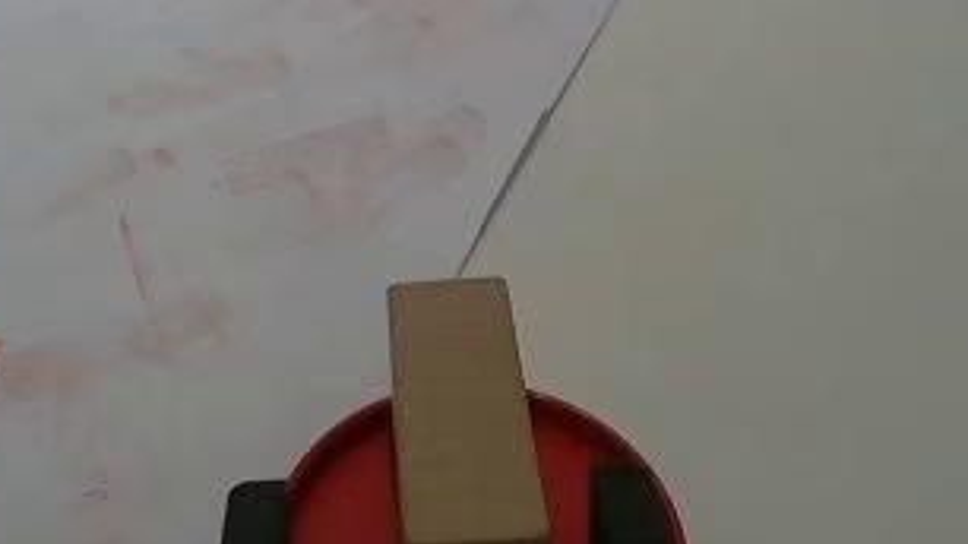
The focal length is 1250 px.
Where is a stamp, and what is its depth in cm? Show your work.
Pixel: (469, 450)
Edges: (398, 475), (537, 465)
Size in the image = sqrt((537 - 398)**2 + (475 - 465)**2) = 139 px
Real size ~ 1.9 cm
Depth = focal length * real size / size in the image = 1250 * 1.9 / 139 = 17.1 cm
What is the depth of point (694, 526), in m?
0.203
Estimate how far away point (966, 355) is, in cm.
23.0
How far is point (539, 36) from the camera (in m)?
0.302
